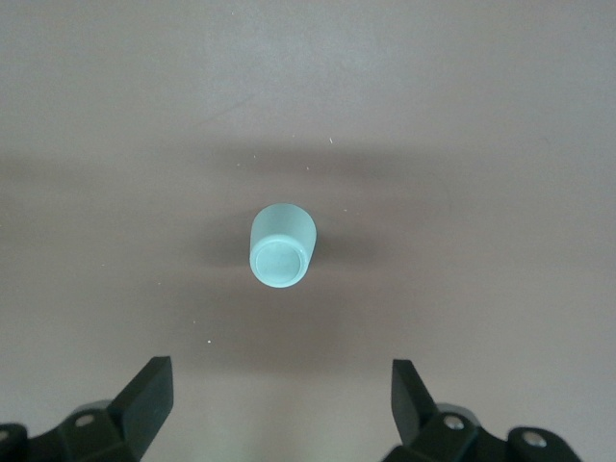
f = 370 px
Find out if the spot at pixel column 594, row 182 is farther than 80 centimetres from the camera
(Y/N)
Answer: N
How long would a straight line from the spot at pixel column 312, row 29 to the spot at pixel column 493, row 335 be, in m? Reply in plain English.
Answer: The Euclidean distance from the spot at pixel column 312, row 29 to the spot at pixel column 493, row 335 measures 0.430 metres.
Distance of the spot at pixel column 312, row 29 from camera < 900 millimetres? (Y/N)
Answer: Y
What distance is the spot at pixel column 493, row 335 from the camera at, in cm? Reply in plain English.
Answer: The depth of the spot at pixel column 493, row 335 is 48.7 centimetres.
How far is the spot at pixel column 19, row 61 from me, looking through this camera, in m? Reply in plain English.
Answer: Along the camera's viewing axis, the spot at pixel column 19, row 61 is 0.372 metres out.
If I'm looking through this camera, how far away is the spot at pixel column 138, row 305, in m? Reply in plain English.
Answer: Relative to the camera, the spot at pixel column 138, row 305 sits at a depth of 0.468 metres.
